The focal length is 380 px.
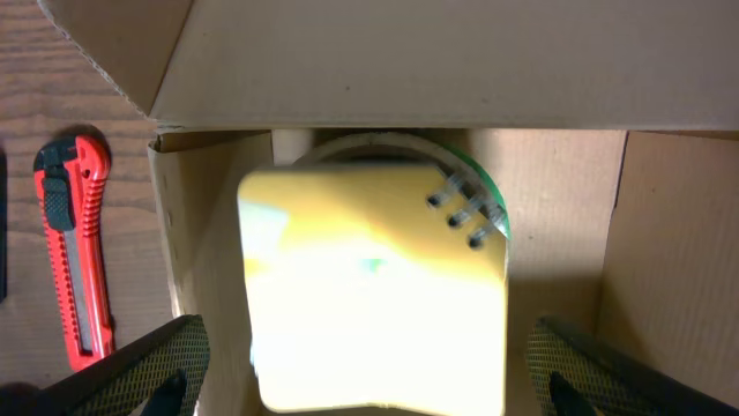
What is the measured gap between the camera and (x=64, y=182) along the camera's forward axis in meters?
0.197

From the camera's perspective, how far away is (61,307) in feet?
0.722

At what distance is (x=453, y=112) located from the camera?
0.331ft

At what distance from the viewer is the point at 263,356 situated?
12.3cm

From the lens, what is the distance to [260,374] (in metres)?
0.125

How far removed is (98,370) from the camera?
65 millimetres

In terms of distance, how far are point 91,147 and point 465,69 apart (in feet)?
0.639

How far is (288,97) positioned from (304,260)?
0.050 metres

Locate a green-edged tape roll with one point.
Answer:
[491,191]

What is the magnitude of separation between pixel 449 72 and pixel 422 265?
5.8 centimetres

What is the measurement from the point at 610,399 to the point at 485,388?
0.204 ft

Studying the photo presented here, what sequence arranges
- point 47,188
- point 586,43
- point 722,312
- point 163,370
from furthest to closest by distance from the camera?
point 47,188 → point 722,312 → point 586,43 → point 163,370

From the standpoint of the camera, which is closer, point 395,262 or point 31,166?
point 395,262

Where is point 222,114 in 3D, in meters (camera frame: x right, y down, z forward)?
(-0.039, -0.025, 0.102)

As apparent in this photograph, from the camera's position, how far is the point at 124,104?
0.199 m

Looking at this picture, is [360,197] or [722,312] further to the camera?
[722,312]

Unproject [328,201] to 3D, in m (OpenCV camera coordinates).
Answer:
(-0.012, -0.001, 0.116)

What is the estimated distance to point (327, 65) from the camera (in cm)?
11.0
